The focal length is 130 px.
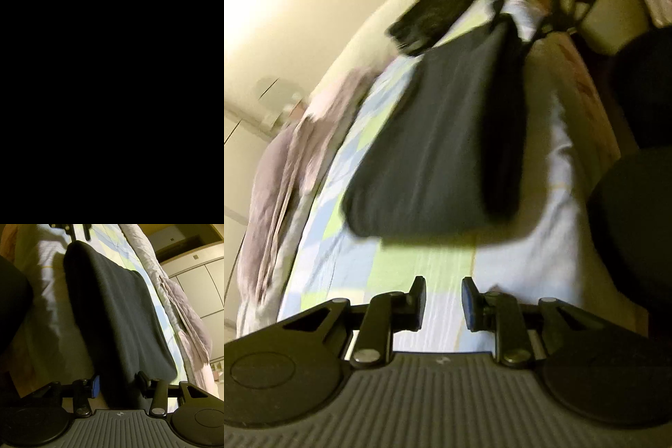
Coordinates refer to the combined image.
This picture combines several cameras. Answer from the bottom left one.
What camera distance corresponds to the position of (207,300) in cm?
175.3

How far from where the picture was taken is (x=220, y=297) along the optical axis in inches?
62.85

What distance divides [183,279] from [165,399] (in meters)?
2.472

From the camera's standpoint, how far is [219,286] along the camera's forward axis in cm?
155.7

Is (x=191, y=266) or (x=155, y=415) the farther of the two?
(x=191, y=266)

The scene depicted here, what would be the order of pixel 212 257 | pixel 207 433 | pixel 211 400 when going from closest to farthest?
1. pixel 207 433
2. pixel 211 400
3. pixel 212 257

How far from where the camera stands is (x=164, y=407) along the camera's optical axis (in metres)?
0.057

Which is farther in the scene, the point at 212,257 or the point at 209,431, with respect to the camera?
the point at 212,257

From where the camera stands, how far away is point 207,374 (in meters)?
0.734

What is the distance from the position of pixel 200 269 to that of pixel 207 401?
100.95 inches

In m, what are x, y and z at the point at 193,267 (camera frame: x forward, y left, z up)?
(1.732, -1.455, 1.276)

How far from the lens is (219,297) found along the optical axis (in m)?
1.612

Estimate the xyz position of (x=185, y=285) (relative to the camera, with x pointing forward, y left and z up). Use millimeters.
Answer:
(1905, -1306, 933)

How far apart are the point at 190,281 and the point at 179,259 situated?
0.491 metres

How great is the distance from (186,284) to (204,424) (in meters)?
2.465

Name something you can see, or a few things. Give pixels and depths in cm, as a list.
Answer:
- pale wardrobe doors [223, 306]: 159.2 cm

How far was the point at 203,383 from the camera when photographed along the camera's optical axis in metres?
0.693

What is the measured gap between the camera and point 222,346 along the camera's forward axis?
1.663 m
